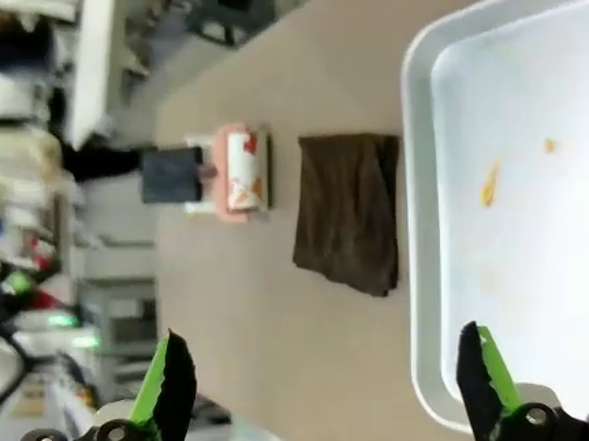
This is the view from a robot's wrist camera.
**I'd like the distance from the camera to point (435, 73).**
about 43.7 centimeters

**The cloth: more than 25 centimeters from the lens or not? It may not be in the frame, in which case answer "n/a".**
yes

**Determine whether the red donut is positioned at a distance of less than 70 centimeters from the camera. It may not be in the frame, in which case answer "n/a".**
n/a

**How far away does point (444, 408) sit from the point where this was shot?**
about 40.3 centimeters

